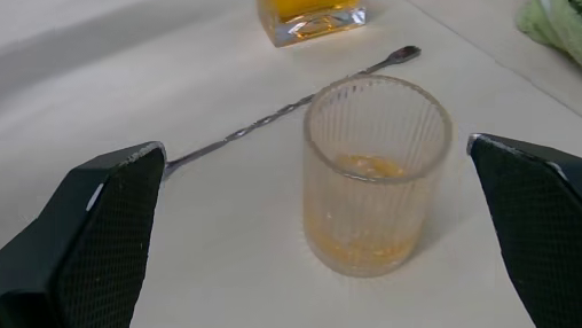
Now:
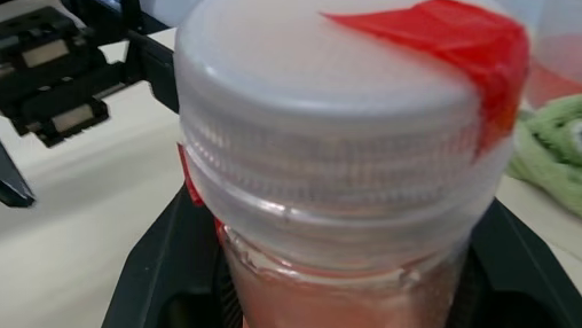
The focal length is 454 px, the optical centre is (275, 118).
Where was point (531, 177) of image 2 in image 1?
[556, 40]
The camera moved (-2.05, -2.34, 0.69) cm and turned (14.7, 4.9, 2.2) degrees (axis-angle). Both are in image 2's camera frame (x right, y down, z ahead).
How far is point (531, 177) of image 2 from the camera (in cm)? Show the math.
Match in image 1: (556, 40)
Lens distortion: small
Without the rotation = (556, 40) rotated by (-14.7, -4.9, -2.2) degrees = (501, 149)
Shift in x = 501 - 531 = -30 px
Pixels from centre = 501 - 275 = 226 px
Depth = (focal length · move right - pixels from centre · move ahead) / shift = (454 · (-2.05) - 226 · 0.69) / (-30) = (-930.7 - 155.94) / (-30) = -1086.64 / (-30) = 36.2 cm
